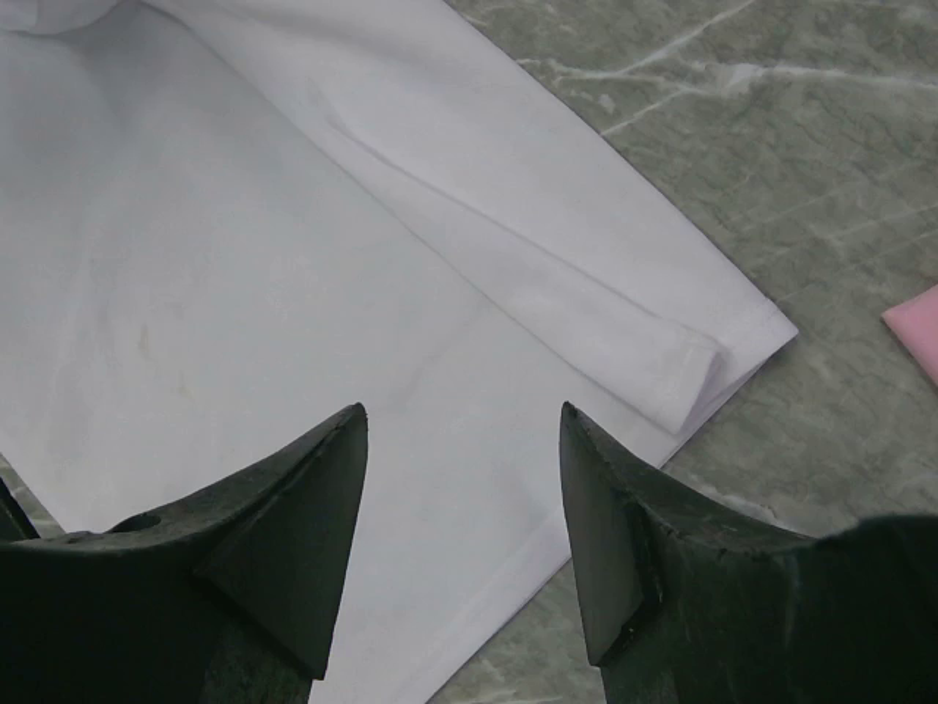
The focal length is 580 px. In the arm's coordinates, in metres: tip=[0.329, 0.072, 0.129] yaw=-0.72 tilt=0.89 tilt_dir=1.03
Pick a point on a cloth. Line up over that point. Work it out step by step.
Cloth: at (282, 211)
Where the gripper would land: (528, 389)
Error right in the picture: about -0.125 m
Error up in the picture: about 0.088 m
Picture right, in the arm's axes = (cos(yaw), sin(yaw)) = (cos(-0.72), sin(-0.72)) = (0.752, -0.659)
Picture up, in the arm's axes = (-sin(yaw), cos(yaw)) = (0.659, 0.752)
Move = error right * picture right + error up * picture up = -0.125 * (0.752, -0.659) + 0.088 * (0.659, 0.752) = (-0.036, 0.149) m
Target = tip + move = (0.329, 0.072) + (-0.036, 0.149) = (0.293, 0.221) m
Distance to move = sqrt((-0.036)^2 + 0.149^2) = 0.153 m
Already lined up (within 0.02 m)? 0.153 >= 0.02, so no
